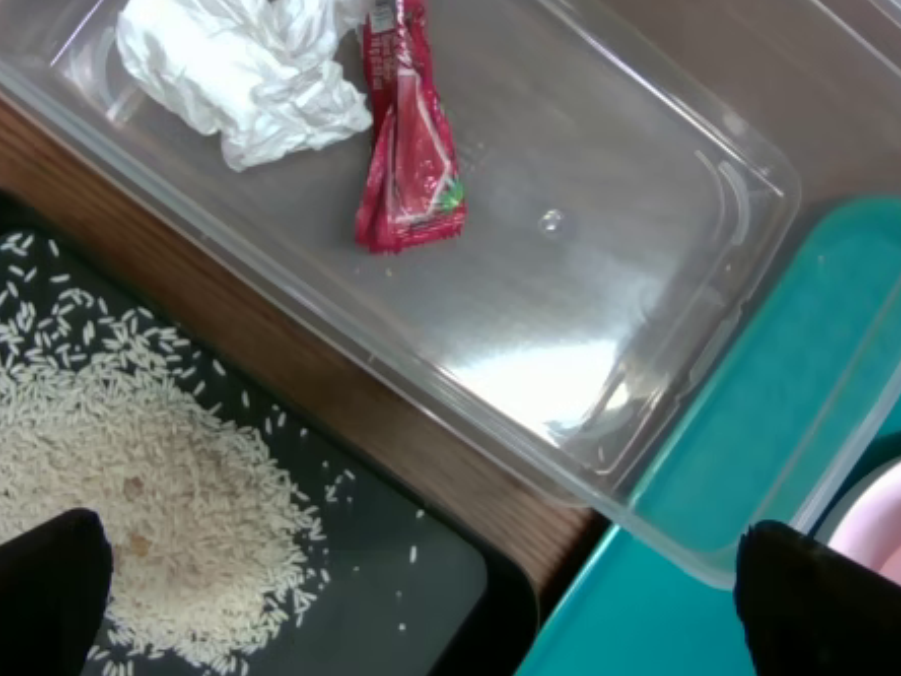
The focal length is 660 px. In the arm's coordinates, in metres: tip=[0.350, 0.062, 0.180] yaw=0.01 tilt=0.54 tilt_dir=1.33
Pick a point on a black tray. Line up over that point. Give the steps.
Black tray: pixel (461, 607)
Where the gripper would land: (356, 424)
Gap right in the picture ≈ 0.045 m
Gap up in the picture ≈ -0.077 m
Picture right, in the arm's axes = (cos(yaw), sin(yaw)) = (cos(0.01), sin(0.01)) = (1.000, 0.010)
Picture up, in the arm's axes = (-sin(yaw), cos(yaw)) = (-0.010, 1.000)
Move = gap right * picture right + gap up * picture up = 0.045 * (1.000, 0.010) + (-0.077) * (-0.010, 1.000) = (0.046, -0.077) m
Target = tip + move = (0.350, 0.062) + (0.046, -0.077) = (0.396, -0.015) m
Length of the move = sqrt(0.046^2 + (-0.077)^2) = 0.090 m
Lined up to begin with (within 0.02 m)? 0.090 >= 0.02, so no
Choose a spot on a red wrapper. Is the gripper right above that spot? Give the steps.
Red wrapper: pixel (412, 201)
Where the gripper would land: (356, 424)
Gap right in the picture ≈ 0.019 m
Gap up in the picture ≈ 0.088 m
Picture right, in the arm's axes = (cos(yaw), sin(yaw)) = (cos(0.01), sin(0.01)) = (1.000, 0.010)
Picture up, in the arm's axes = (-sin(yaw), cos(yaw)) = (-0.010, 1.000)
Move = gap right * picture right + gap up * picture up = 0.019 * (1.000, 0.010) + 0.088 * (-0.010, 1.000) = (0.018, 0.088) m
Target = tip + move = (0.350, 0.062) + (0.018, 0.088) = (0.368, 0.150) m
Length of the move = sqrt(0.018^2 + 0.088^2) = 0.090 m
Lined up (within 0.02 m)? 0.090 >= 0.02, so no
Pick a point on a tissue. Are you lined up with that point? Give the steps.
Tissue: pixel (228, 51)
Where the gripper would land: (356, 424)
Gap right in the picture ≈ -0.049 m
Gap up in the picture ≈ 0.129 m
Picture right, in the arm's axes = (cos(yaw), sin(yaw)) = (cos(0.01), sin(0.01)) = (1.000, 0.010)
Picture up, in the arm's axes = (-sin(yaw), cos(yaw)) = (-0.010, 1.000)
Move = gap right * picture right + gap up * picture up = -0.049 * (1.000, 0.010) + 0.129 * (-0.010, 1.000) = (-0.050, 0.129) m
Target = tip + move = (0.350, 0.062) + (-0.050, 0.129) = (0.300, 0.191) m
Length of the move = sqrt((-0.050)^2 + 0.129^2) = 0.138 m
Lined up (within 0.02 m)? 0.138 >= 0.02, so no
